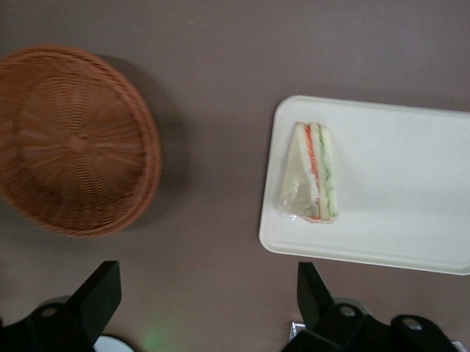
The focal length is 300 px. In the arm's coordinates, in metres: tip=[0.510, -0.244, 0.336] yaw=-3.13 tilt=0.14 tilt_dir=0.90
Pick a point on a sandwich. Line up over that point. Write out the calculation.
Sandwich: at (312, 173)
Spot straight below the gripper: (243, 145)
Error right in the image ~ 0.106 m
Error up in the image ~ -0.039 m
Image right, in the arm's axes = (cos(yaw), sin(yaw)) = (cos(-3.13), sin(-3.13)) = (-1.000, -0.012)
Image up, in the arm's axes = (-sin(yaw), cos(yaw)) = (0.012, -1.000)
Move = error right * image right + error up * image up = 0.106 * (-1.000, -0.012) + (-0.039) * (0.012, -1.000) = (-0.106, 0.038) m
Goal = tip + move = (0.510, -0.244) + (-0.106, 0.038) = (0.404, -0.206) m
Length of the move = sqrt((-0.106)**2 + 0.038**2) = 0.113 m
Lined up before moving (within 0.02 m)? 0.113 >= 0.02, so no
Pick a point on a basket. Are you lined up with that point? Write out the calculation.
Basket: at (68, 138)
Spot straight below the gripper: (243, 145)
Error right in the image ~ -0.282 m
Error up in the image ~ 0.011 m
Image right, in the arm's axes = (cos(yaw), sin(yaw)) = (cos(-3.13), sin(-3.13)) = (-1.000, -0.012)
Image up, in the arm's axes = (-sin(yaw), cos(yaw)) = (0.012, -1.000)
Move = error right * image right + error up * image up = -0.282 * (-1.000, -0.012) + 0.011 * (0.012, -1.000) = (0.282, -0.008) m
Goal = tip + move = (0.510, -0.244) + (0.282, -0.008) = (0.792, -0.252) m
Length of the move = sqrt(0.282**2 + (-0.008)**2) = 0.282 m
Lined up (within 0.02 m)? 0.282 >= 0.02, so no
